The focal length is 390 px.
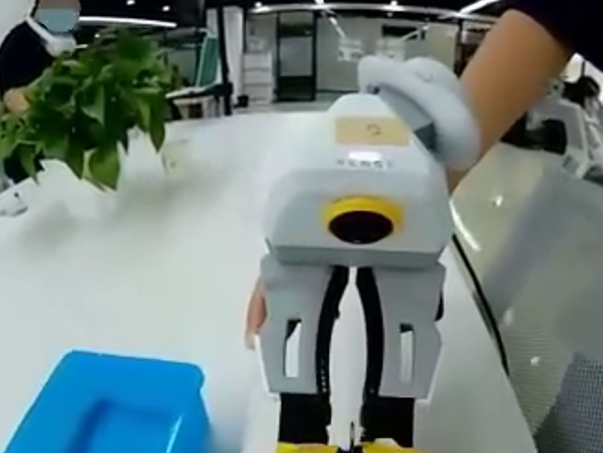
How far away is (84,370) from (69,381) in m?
0.016

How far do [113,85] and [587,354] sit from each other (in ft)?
2.328

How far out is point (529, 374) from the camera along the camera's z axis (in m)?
0.294

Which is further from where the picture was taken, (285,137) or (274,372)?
(285,137)

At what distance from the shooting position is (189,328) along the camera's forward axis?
0.366 meters

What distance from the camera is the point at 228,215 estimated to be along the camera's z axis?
63.0 cm

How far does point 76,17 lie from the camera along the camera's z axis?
4.056ft

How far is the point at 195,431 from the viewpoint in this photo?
0.739 ft

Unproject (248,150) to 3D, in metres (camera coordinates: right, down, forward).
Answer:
(-0.149, -0.214, 1.079)

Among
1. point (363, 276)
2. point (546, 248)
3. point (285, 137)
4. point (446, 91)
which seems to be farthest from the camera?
point (285, 137)

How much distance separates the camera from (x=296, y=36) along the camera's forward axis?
5697 millimetres

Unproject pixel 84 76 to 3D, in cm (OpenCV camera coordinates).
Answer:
(-37.5, -26.4, 56.2)

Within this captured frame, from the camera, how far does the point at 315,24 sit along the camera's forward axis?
5594 millimetres

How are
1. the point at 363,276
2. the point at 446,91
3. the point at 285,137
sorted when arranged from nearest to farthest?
the point at 446,91, the point at 363,276, the point at 285,137

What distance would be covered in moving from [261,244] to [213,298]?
0.433ft

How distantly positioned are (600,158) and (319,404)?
231.8 centimetres

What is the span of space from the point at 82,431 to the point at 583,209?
46.9 centimetres

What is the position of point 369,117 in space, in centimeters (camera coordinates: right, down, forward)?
(2.5, -4.2, 14.2)

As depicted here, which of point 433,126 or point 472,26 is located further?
point 472,26

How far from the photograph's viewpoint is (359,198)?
0.130 meters

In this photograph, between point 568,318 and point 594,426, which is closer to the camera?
point 594,426

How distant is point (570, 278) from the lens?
0.967ft

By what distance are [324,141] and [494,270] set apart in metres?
0.327
